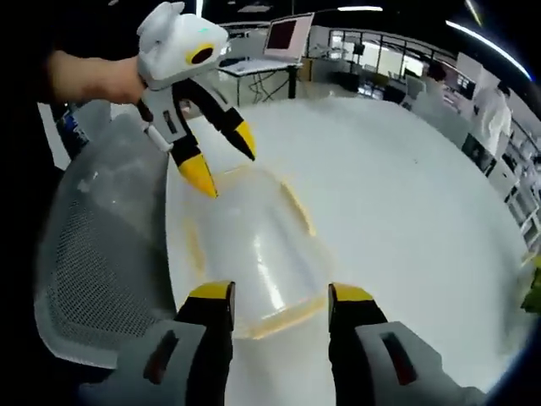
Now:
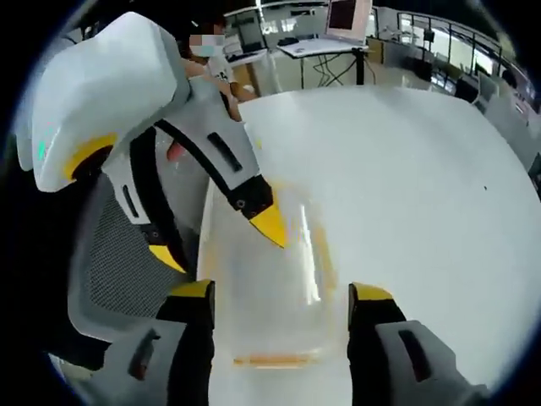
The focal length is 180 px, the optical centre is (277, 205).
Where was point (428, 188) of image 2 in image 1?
[368, 164]
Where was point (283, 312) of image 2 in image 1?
[278, 281]
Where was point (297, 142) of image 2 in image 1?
hidden
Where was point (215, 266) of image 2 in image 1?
[196, 259]
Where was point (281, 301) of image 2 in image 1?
[273, 272]
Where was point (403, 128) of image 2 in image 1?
[337, 126]
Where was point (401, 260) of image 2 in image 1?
[362, 216]
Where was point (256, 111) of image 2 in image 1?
[204, 126]
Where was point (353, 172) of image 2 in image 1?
[302, 161]
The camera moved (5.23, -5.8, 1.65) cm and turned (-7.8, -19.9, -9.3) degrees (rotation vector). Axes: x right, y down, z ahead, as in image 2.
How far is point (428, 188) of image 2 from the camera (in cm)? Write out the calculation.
Same point in image 1: (368, 164)
Lens distortion: too large to triangulate
Depth ≈ 22.7 cm
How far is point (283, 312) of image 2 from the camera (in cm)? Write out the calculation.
Same point in image 1: (278, 281)
Lens distortion: too large to triangulate
Depth ≈ 18.5 cm
